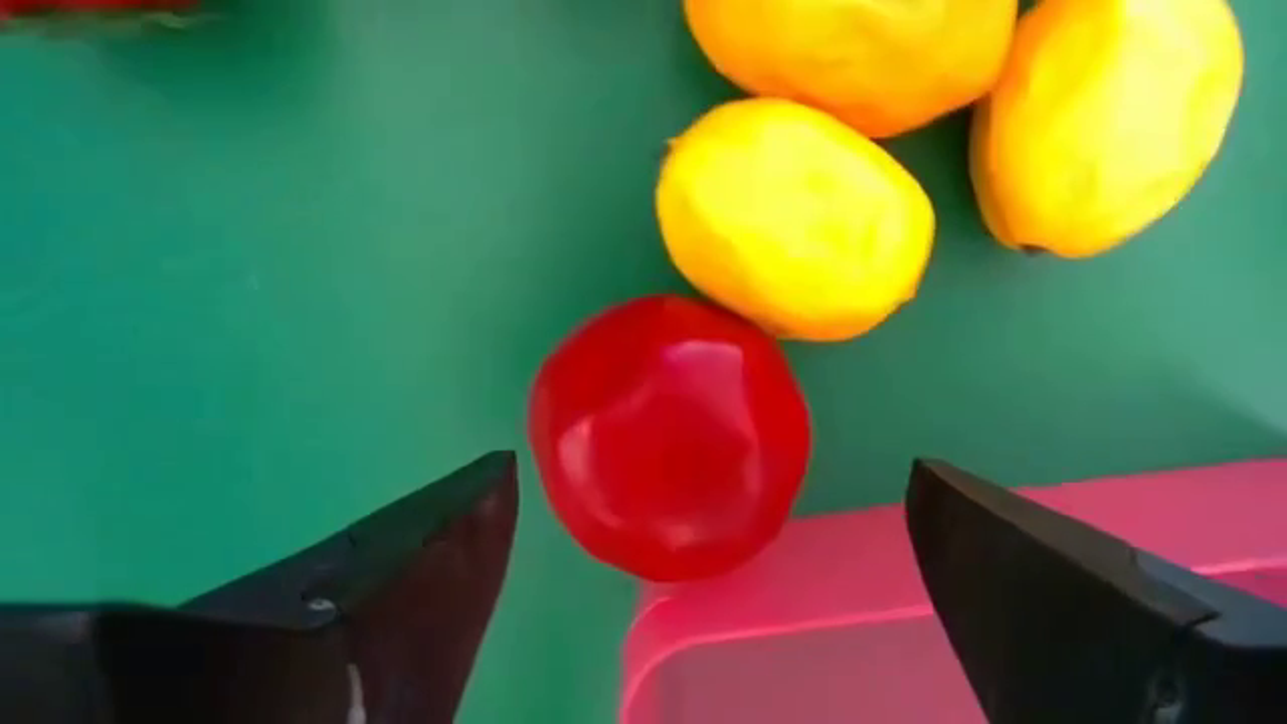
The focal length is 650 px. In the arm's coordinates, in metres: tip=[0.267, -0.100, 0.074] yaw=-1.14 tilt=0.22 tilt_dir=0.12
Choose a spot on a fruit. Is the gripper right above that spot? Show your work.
Fruit: pixel (668, 415)
Going straight down, the gripper lands at: (691, 446)
Gap right in the image: about -0.005 m
Gap up in the image: about 0.007 m
Image right, in the arm's axes = (cos(yaw), sin(yaw)) = (cos(-1.14), sin(-1.14)) = (0.418, -0.909)
Image up, in the arm's axes = (-sin(yaw), cos(yaw)) = (0.909, 0.418)
Move = gap right * image right + gap up * image up = -0.005 * (0.418, -0.909) + 0.007 * (0.909, 0.418) = (0.004, 0.007) m
Target = tip + move = (0.267, -0.100) + (0.004, 0.007) = (0.271, -0.093) m
Distance to move = sqrt(0.004^2 + 0.007^2) = 0.008 m
Lined up (within 0.02 m)? 0.008 < 0.02, so yes
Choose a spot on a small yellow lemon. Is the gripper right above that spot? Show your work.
Small yellow lemon: pixel (793, 208)
Going straight down, the gripper lands at: (691, 446)
Gap right in the image: about 0.023 m
Gap up in the image: about 0.049 m
Image right, in the arm's axes = (cos(yaw), sin(yaw)) = (cos(-1.14), sin(-1.14)) = (0.418, -0.909)
Image up, in the arm's axes = (-sin(yaw), cos(yaw)) = (0.909, 0.418)
Move = gap right * image right + gap up * image up = 0.023 * (0.418, -0.909) + 0.049 * (0.909, 0.418) = (0.054, 0.000) m
Target = tip + move = (0.267, -0.100) + (0.054, 0.000) = (0.321, -0.100) m
Distance to move = sqrt(0.054^2 + 0.000^2) = 0.054 m
Lined up (within 0.02 m)? 0.054 >= 0.02, so no
